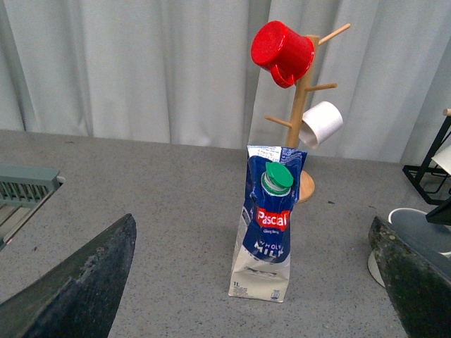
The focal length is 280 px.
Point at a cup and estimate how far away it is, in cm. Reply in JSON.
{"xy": [282, 52], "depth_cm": 39.2}
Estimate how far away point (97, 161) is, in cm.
63.5
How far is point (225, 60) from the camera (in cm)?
60.0
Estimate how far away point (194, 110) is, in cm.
67.8
